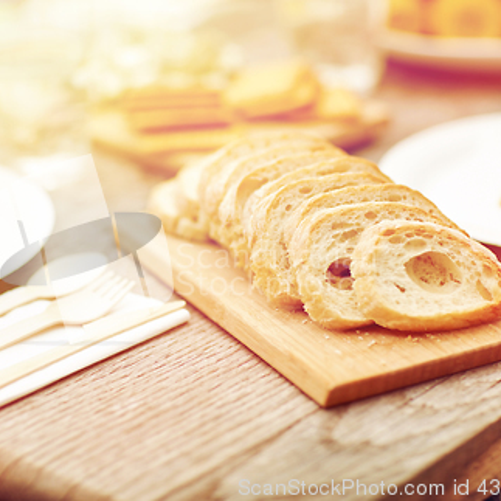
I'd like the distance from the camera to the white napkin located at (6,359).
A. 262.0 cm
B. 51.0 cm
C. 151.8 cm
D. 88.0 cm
B
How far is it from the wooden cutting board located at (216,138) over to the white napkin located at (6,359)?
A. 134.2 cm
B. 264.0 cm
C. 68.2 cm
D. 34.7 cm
D
